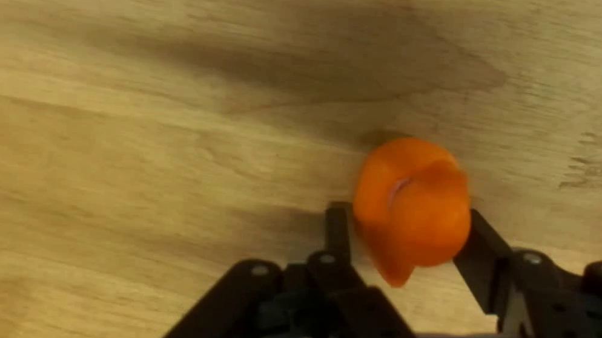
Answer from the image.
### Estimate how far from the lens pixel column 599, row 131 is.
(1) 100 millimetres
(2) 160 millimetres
2

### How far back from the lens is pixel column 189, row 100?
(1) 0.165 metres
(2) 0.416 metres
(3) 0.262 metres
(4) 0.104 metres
1

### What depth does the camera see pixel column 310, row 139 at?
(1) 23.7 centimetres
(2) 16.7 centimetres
2

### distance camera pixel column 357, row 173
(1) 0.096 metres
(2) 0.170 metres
2

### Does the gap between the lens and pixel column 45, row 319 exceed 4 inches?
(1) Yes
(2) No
1

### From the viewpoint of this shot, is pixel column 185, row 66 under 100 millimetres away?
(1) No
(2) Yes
1

